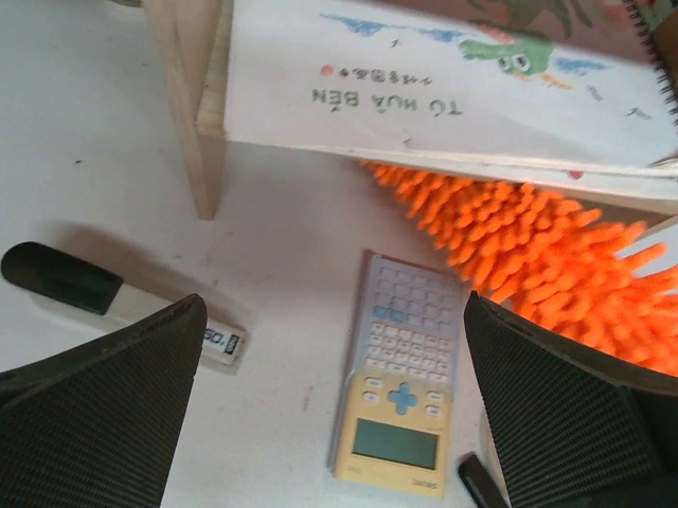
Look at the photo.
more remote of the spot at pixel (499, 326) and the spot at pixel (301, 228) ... the spot at pixel (301, 228)
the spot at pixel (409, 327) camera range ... 12.4 inches
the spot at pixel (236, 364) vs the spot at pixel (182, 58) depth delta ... 4.4 inches
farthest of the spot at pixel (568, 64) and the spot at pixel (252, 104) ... the spot at pixel (568, 64)
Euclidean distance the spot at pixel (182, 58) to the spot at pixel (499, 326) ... 6.6 inches
